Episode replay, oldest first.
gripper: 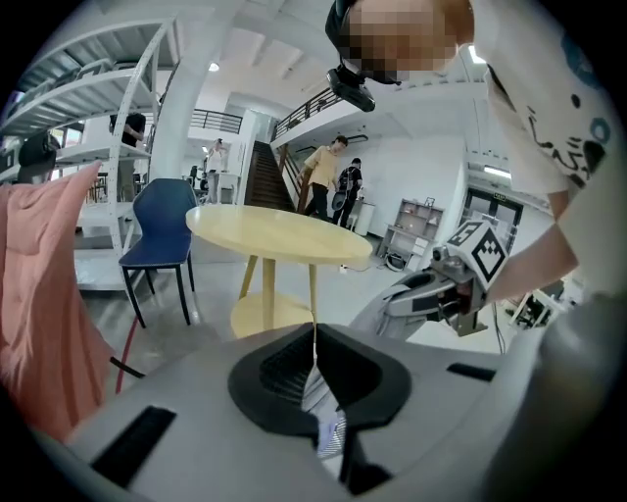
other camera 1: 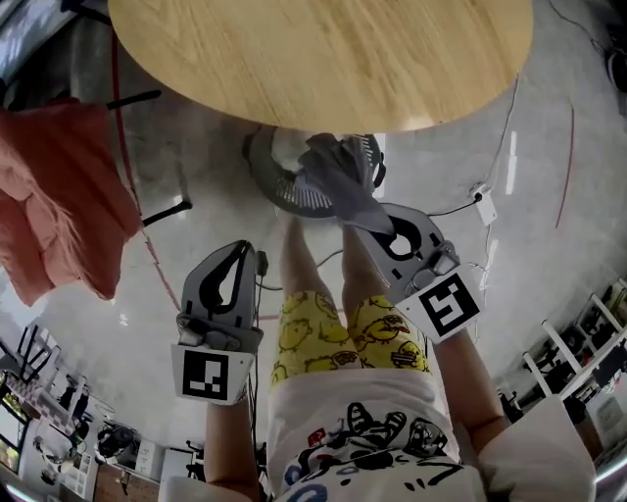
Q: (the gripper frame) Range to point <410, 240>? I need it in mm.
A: 2640
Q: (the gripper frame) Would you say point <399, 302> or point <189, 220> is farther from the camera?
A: point <189, 220>
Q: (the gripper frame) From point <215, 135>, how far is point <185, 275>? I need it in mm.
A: 6552
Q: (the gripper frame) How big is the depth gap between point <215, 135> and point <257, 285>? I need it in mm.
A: 3196
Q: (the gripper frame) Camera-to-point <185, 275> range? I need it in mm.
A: 1122
